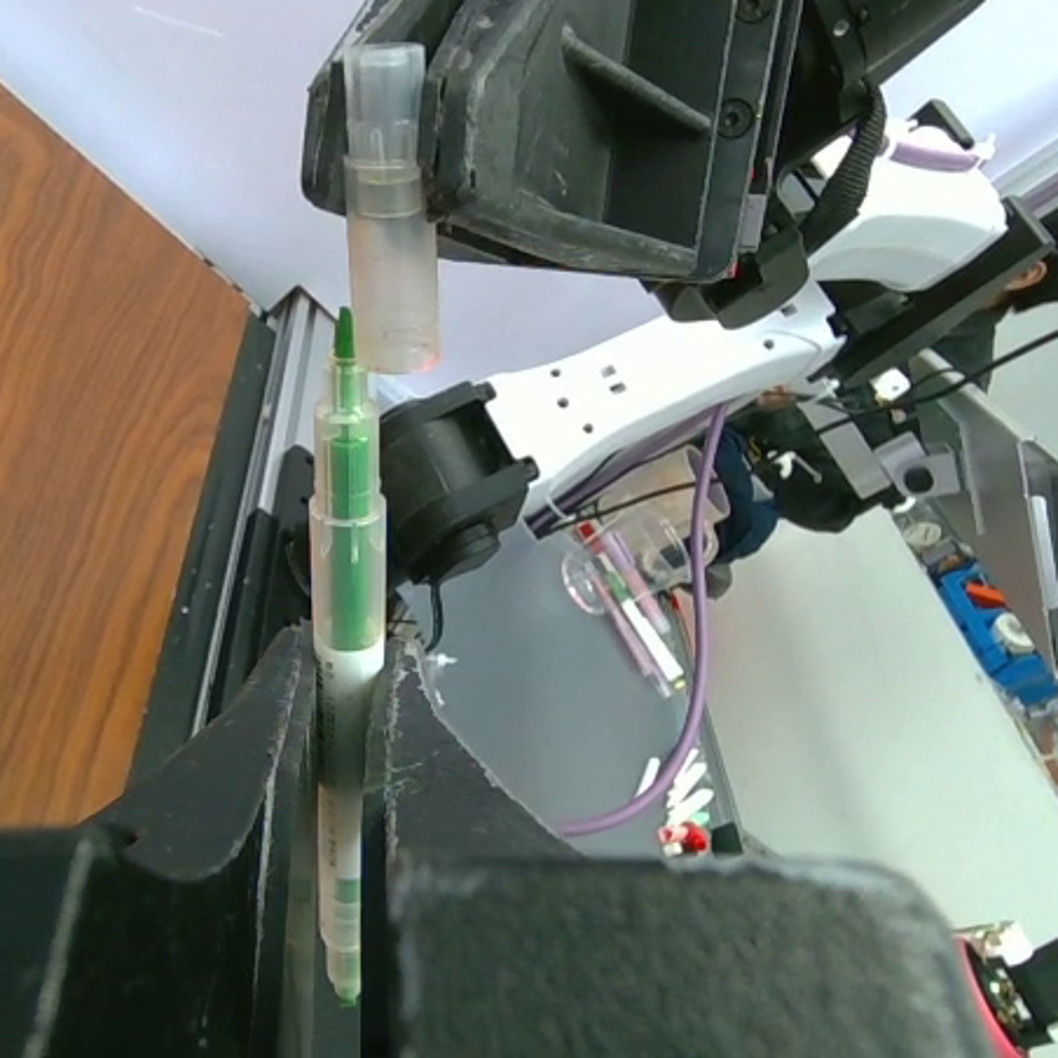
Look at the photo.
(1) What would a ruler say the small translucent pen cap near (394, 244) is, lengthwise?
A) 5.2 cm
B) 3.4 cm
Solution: B
